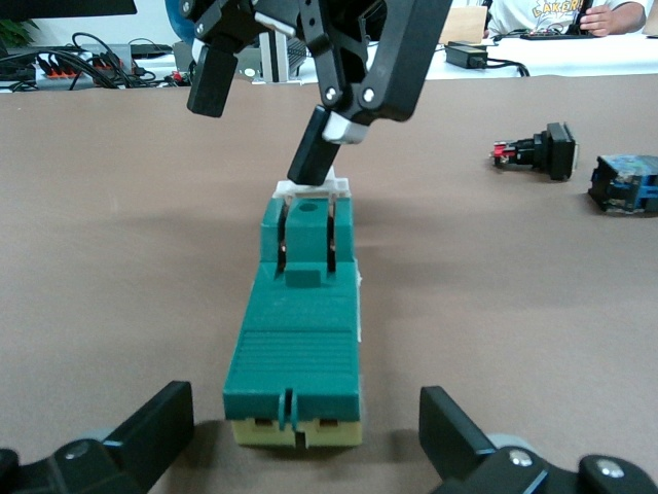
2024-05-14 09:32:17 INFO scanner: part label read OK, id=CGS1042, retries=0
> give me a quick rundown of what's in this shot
A black robot gripper is touching the far end of a plastic component on a brown work surface, with two more black gripper fingers at the bottom edge, a couple of small parts off to the right, and cables and a person in the background.
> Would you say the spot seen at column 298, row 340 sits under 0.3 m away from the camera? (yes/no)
yes
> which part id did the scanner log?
The scanner logged part id CGS1042.
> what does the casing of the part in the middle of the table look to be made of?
Molded plastic
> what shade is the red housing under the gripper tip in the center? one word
Teal
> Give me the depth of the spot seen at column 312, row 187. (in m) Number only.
0.203
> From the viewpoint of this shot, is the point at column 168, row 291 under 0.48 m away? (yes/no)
yes
